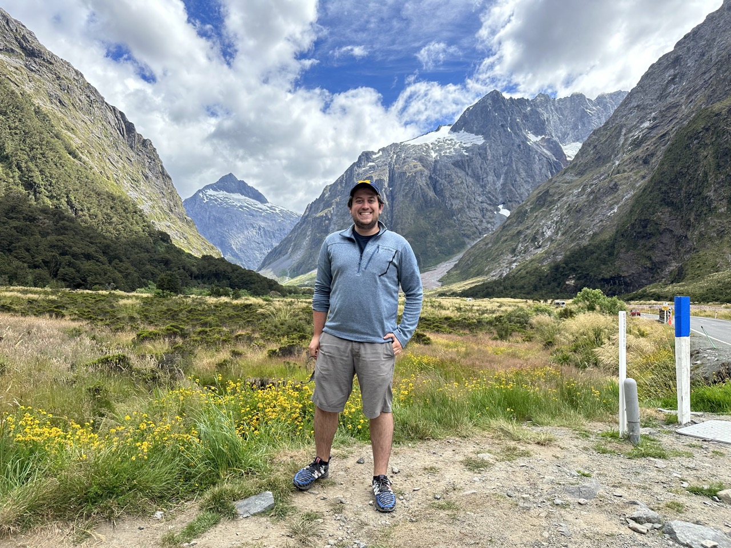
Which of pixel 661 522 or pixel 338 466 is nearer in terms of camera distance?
pixel 661 522

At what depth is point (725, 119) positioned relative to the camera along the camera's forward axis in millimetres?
79188

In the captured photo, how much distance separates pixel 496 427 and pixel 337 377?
110 inches

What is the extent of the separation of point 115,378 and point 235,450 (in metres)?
3.95

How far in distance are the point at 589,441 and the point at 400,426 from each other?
233 centimetres

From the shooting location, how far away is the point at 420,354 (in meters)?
11.2

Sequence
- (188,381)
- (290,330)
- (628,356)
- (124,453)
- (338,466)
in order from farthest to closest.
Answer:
(290,330), (628,356), (188,381), (338,466), (124,453)

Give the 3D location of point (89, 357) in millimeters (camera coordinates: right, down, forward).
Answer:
(-5616, 1702, 7578)

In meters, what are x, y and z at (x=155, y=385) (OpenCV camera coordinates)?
(-3.44, 1.82, 6.09)

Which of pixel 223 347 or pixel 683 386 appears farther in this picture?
pixel 223 347

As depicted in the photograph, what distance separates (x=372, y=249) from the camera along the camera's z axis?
330 centimetres

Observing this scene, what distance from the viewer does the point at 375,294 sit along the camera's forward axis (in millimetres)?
3209

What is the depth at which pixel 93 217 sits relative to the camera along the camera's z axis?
7806 centimetres

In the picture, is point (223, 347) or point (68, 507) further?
point (223, 347)

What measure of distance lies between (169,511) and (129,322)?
14.6 meters

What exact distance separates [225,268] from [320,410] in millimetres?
66223

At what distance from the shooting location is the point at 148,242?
77500 mm

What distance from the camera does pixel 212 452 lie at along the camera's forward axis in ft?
11.4

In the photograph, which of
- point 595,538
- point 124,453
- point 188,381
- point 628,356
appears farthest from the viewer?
point 628,356

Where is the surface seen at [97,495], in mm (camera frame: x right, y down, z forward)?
(-2025, 1679, 2820)

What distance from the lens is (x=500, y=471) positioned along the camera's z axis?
12.0 feet

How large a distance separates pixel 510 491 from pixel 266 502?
6.72 ft

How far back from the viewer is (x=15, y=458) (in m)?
3.13
